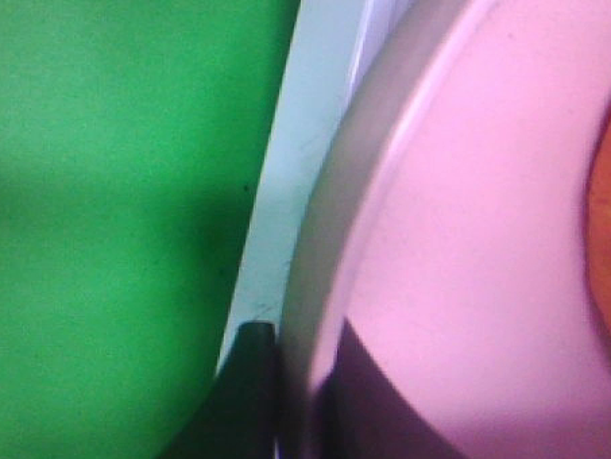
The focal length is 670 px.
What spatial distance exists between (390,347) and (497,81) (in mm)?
52

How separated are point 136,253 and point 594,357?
11.6 cm

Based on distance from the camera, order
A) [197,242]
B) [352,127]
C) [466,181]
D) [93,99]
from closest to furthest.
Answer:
[352,127], [466,181], [93,99], [197,242]

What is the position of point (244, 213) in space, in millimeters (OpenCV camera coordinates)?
(-18, -5, 198)

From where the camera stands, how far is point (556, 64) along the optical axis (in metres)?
0.128

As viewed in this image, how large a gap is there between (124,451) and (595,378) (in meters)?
0.126

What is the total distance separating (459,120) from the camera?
12.1cm

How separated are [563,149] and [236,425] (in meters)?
0.091

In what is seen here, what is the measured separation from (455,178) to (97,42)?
3.74 inches

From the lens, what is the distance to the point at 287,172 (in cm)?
15.9

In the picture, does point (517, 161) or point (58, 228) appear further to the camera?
point (58, 228)

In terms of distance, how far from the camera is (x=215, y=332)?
20.2 cm

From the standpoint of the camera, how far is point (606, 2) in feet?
0.416

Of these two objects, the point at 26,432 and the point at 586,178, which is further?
the point at 26,432

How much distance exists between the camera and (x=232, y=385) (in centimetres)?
9.2

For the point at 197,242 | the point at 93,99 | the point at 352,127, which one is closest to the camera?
the point at 352,127

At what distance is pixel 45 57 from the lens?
15.7 centimetres

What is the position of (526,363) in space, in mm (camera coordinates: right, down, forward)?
(47, 28, 149)

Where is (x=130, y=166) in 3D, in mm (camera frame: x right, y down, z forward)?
(-46, -17, 175)

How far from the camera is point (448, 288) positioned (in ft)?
0.435

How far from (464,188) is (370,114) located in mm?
41

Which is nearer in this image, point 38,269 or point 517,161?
point 517,161

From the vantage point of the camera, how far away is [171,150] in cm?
18.1
